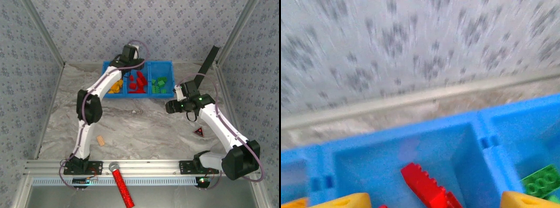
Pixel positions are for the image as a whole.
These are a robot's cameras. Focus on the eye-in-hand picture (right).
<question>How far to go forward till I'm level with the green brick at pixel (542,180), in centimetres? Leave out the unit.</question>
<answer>15.0</answer>
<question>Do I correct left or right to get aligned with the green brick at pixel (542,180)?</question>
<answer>right</answer>
